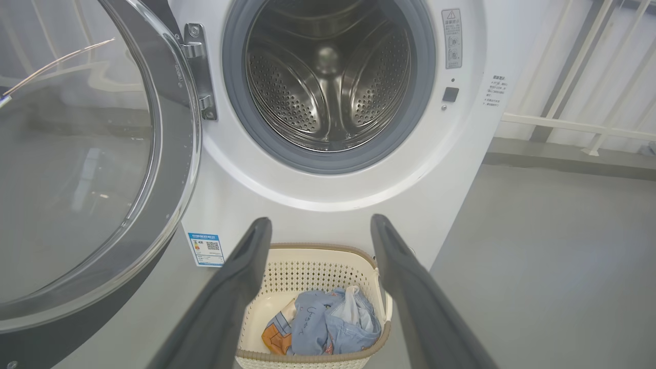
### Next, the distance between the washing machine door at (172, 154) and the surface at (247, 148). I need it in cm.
approximately 16.6 centimeters

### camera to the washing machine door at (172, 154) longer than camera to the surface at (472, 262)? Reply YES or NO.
NO

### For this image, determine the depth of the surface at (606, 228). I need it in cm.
approximately 87.3 centimeters

